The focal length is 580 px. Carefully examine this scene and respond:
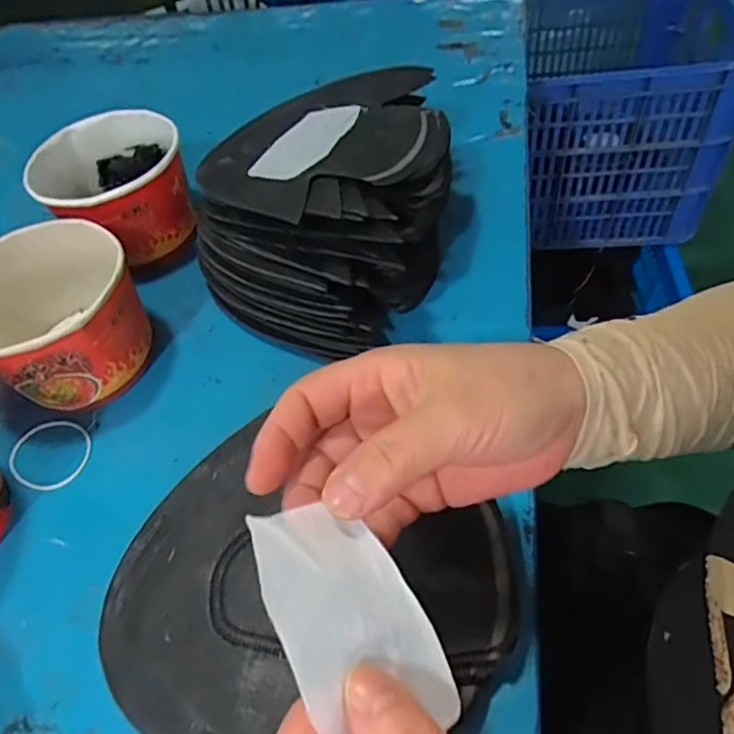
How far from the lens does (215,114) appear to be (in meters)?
0.62

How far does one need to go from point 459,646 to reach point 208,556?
0.433 ft

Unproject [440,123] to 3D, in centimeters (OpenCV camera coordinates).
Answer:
(5.3, -17.6, 41.7)

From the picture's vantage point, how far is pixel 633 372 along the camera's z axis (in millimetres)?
248

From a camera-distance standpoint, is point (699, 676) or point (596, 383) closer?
point (596, 383)

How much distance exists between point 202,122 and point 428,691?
593 mm

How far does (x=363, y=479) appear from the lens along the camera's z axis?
0.673 feet

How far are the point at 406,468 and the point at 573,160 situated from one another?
2.667ft

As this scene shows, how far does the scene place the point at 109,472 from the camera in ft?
1.23

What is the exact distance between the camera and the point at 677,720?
28.3 cm

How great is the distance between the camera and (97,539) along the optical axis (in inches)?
13.68

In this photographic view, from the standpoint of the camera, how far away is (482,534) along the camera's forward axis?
0.30 meters

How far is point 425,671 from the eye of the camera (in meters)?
0.20

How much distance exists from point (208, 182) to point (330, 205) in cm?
11.0

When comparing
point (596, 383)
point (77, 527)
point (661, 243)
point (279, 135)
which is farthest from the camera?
point (661, 243)

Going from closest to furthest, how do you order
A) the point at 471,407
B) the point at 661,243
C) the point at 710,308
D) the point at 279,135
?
the point at 471,407
the point at 710,308
the point at 279,135
the point at 661,243

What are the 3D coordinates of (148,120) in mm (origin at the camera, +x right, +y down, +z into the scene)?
(-180, -204, 478)

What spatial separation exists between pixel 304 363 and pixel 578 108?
63.5 centimetres

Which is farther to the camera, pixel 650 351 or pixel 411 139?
pixel 411 139

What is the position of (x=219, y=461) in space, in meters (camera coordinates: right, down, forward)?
(-0.090, 0.058, 0.356)

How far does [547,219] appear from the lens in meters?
0.97

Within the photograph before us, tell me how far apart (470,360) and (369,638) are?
0.11 metres

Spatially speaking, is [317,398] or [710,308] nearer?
[317,398]
